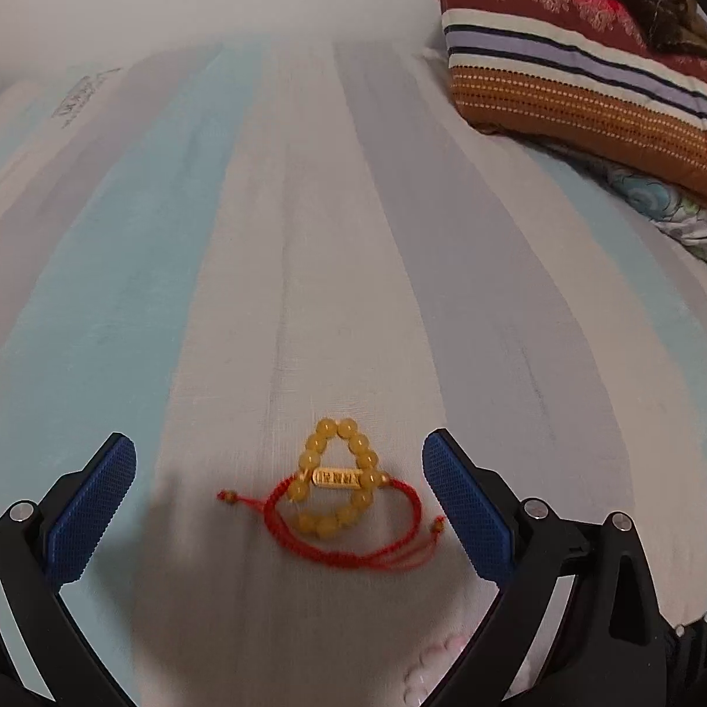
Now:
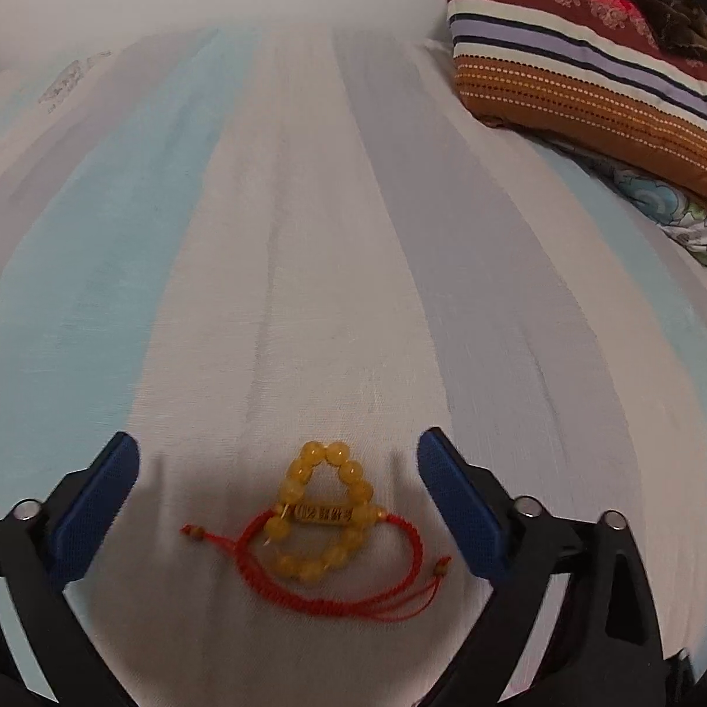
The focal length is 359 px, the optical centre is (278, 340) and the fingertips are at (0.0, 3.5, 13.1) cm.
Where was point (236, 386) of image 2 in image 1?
[260, 374]
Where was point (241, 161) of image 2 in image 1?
[253, 176]
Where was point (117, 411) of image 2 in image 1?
[156, 397]
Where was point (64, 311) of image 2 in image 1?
[101, 314]
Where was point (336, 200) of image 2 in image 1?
[341, 212]
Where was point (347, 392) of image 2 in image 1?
[354, 378]
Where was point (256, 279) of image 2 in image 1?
[273, 284]
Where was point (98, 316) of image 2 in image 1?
[134, 317]
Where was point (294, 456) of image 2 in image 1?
[311, 430]
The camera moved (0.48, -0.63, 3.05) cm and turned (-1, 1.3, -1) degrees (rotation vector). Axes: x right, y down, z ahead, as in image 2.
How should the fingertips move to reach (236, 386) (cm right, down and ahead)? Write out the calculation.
Same point in image 1: (260, 374)
Lens distortion: small
Without the rotation = (260, 374) rotated by (1, -1.3, 1) degrees = (251, 367)
Disparity in y = 367 - 386 = -19 px
Pixels from centre = 367 - 340 = 27 px
Depth = (focal length × move down - pixels from centre × move ahead) / disparity = (359 × (-0.63) - 27 × 3.05) / (-19) = (-226.17 - 82.35) / (-19) = -308.52 / (-19) = 16.2 cm
Right of the camera = (x - centre x) × depth / focal length = (236 - 278) × 16.2 / 359 = -1.9 cm
Down from the camera = (y - centre y) × depth / focal length = (386 - 340) × 16.2 / 359 = 2.1 cm
From the fingertips = (right, down, depth) - fingertips = (-1.9, 2.1, 16.2) - (0.0, 3.5, 13.1) = (-1.9, -1.4, 3.1) cm
Would the fingertips close on that exact spot? no
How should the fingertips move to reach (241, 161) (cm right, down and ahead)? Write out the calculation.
Same point in image 1: (253, 176)
Lens distortion: too large to triangulate
Estimated depth ≈ 28.1 cm
Right of the camera ≈ -3.2 cm
Down from the camera ≈ -15.4 cm
From the fingertips = (right, down, depth) - fingertips = (-3.2, -15.4, 28.1) - (0.0, 3.5, 13.1) = (-3.2, -18.9, 15.0) cm
Would the fingertips close on that exact spot? no
